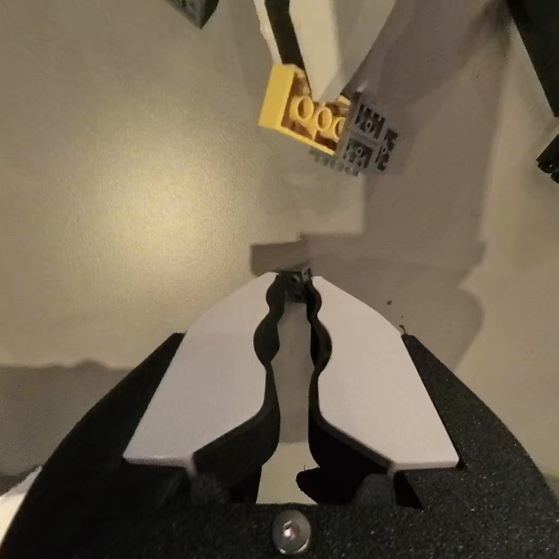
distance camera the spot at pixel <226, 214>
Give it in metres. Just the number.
0.145
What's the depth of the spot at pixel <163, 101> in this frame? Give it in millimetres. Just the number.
131
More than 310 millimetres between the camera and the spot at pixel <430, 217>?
nope
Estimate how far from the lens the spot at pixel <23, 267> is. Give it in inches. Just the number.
6.1
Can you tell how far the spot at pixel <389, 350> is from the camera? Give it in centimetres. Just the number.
8.6
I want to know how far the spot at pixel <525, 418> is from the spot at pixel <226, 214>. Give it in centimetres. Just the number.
20.5
